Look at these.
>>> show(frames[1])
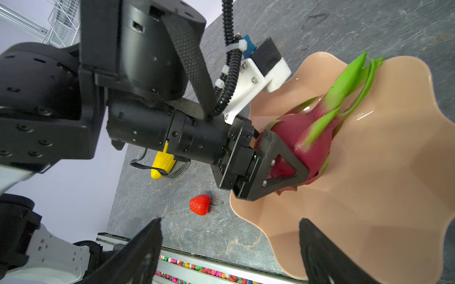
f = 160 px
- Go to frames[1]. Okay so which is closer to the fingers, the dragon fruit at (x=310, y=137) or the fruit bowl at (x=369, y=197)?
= dragon fruit
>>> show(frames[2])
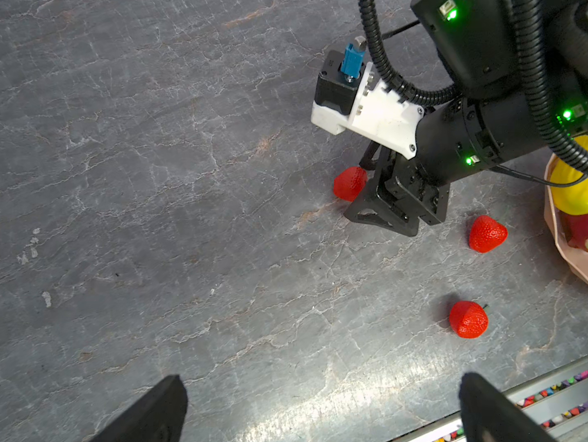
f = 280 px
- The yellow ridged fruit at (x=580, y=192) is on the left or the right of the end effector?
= right
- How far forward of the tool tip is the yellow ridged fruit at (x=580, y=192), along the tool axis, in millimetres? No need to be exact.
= 209
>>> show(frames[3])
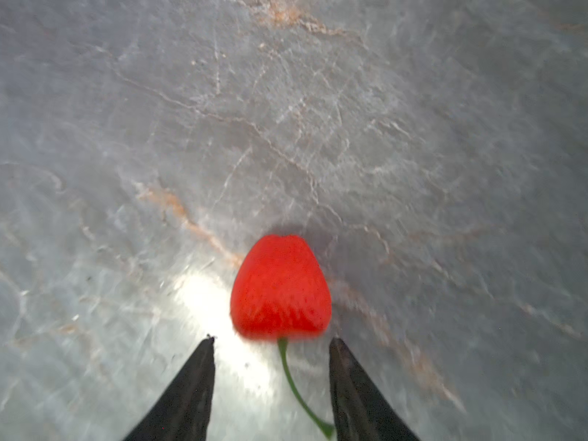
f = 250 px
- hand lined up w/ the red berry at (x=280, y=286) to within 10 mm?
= no
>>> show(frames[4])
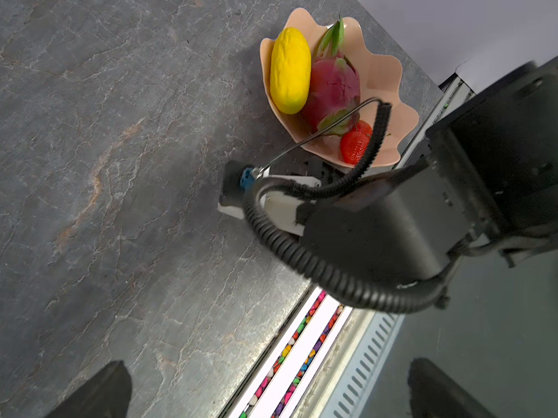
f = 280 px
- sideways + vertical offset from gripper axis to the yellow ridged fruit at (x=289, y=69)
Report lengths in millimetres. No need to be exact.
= right by 38; up by 84
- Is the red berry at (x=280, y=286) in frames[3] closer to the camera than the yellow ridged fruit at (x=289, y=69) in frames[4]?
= yes
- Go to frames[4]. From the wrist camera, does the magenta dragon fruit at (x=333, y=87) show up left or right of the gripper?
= right
